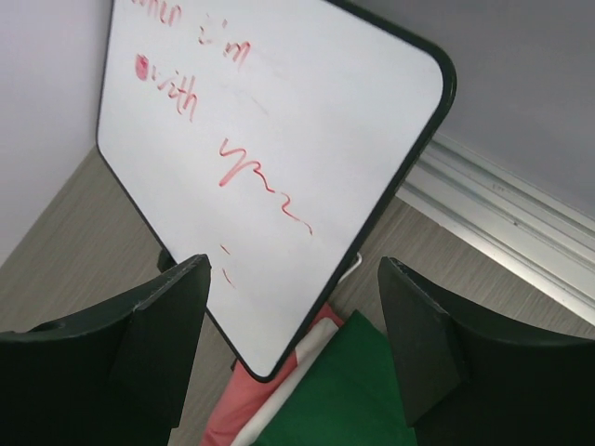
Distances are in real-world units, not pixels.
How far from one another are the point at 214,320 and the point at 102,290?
194 mm

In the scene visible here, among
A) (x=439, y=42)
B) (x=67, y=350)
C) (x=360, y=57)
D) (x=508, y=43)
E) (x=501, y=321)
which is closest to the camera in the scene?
(x=67, y=350)

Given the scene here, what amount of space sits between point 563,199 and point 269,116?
31.2 centimetres

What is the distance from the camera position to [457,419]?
7.9cm

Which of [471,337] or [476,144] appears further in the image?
[476,144]

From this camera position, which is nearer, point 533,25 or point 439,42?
point 533,25

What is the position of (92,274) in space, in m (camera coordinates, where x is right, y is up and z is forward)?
(-0.271, -0.068, 0.474)

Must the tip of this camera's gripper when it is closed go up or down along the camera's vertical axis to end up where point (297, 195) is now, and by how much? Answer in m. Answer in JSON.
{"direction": "up", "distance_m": 0.038}

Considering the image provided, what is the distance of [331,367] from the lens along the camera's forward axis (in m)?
0.315

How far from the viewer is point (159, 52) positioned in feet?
1.185

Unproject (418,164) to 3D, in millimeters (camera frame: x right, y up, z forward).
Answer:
(138, 66, 417)

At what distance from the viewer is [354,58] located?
8.70 inches

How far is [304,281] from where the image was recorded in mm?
275

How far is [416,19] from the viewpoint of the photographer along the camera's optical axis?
0.301 m

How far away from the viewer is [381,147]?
217 millimetres

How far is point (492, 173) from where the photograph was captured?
1.299 ft

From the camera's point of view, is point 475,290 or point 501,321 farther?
point 475,290

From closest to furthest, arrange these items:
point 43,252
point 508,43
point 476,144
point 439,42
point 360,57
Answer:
point 360,57, point 508,43, point 439,42, point 476,144, point 43,252

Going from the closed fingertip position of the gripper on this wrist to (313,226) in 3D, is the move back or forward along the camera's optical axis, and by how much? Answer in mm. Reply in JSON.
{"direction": "forward", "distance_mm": 111}

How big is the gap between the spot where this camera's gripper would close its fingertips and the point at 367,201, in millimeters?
96

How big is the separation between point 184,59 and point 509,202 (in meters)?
0.355

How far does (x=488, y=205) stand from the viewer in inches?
15.18

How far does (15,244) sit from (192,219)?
1.117 ft

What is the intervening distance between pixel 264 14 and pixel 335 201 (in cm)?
14.8

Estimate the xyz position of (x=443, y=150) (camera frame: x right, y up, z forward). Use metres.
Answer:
(0.167, 0.083, 0.417)

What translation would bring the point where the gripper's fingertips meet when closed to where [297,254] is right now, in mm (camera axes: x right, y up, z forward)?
(2, -6, 125)

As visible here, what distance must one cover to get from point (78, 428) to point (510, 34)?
1.037ft
